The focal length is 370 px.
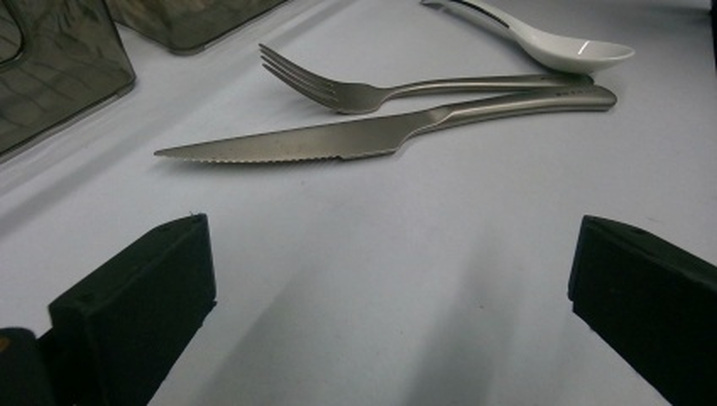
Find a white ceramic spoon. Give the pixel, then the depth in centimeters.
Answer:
(558, 46), 21.3 centimeters

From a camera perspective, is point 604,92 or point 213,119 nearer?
point 213,119

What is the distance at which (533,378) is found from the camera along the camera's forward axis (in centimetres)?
11.4

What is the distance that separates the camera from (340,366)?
110 mm

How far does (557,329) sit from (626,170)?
101 mm

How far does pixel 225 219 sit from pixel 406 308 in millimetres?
73

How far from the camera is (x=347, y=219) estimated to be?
142 millimetres

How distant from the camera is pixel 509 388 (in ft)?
0.366

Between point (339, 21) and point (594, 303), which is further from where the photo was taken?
point (339, 21)

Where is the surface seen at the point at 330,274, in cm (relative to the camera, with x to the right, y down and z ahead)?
(-1.0, 2.5, 12.8)

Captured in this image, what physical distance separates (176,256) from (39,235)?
3.50 inches

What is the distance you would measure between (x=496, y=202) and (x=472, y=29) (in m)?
0.148

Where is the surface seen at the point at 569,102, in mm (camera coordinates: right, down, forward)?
(113, -54, 196)

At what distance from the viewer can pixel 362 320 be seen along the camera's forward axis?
0.119 meters

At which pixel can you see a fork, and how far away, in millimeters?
[398,90], 189 millimeters

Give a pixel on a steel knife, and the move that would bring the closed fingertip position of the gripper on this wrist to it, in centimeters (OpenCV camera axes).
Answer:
(339, 141), offset (-1.8, -3.4, 4.8)

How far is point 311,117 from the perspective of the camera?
175mm

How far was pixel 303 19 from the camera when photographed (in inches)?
8.98

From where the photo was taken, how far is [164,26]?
18.0 cm

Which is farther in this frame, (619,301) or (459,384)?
(459,384)
